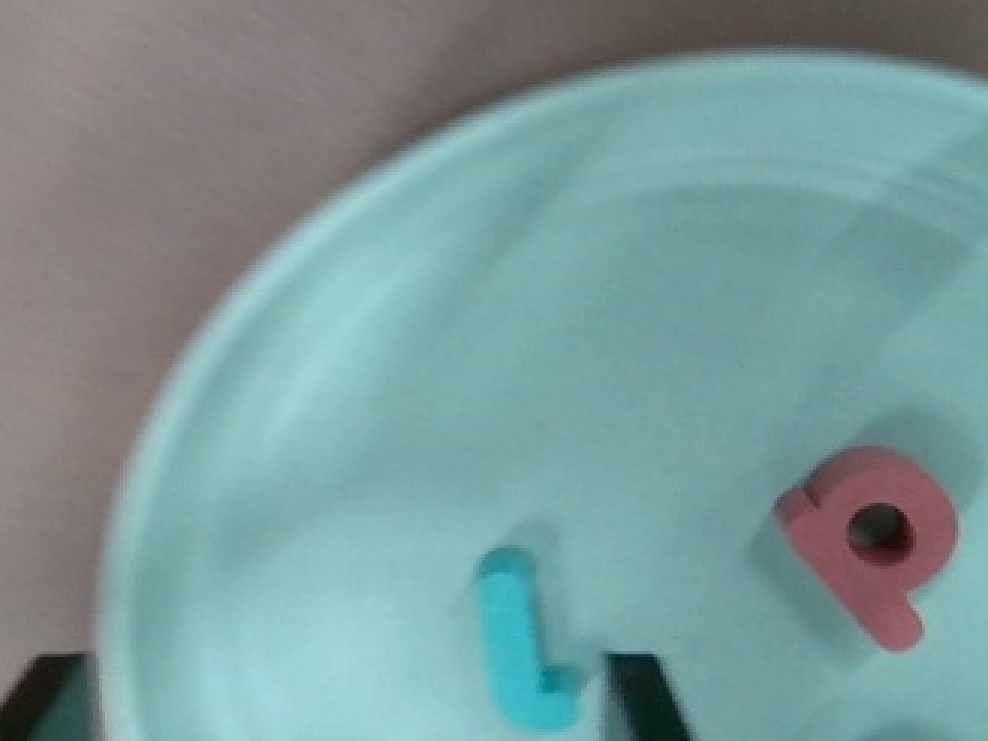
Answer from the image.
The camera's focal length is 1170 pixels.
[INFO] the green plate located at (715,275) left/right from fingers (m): right: 0.06
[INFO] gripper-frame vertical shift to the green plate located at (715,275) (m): up: 0.06
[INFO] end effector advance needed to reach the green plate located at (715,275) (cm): 2
